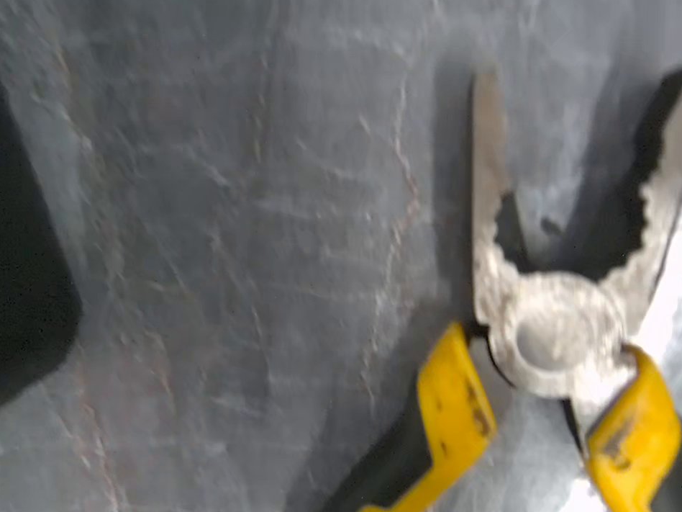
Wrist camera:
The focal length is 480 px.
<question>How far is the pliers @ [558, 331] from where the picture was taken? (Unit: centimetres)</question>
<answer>Around 9 centimetres.</answer>
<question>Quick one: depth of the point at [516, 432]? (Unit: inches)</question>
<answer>Its depth is about 4 inches.</answer>
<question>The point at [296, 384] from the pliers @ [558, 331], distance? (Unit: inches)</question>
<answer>My estimate is 2 inches.</answer>
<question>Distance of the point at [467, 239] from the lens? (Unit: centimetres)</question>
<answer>10 centimetres, roughly.</answer>
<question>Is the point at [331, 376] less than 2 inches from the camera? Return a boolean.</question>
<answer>false</answer>
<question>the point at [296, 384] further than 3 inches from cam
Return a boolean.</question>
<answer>true</answer>
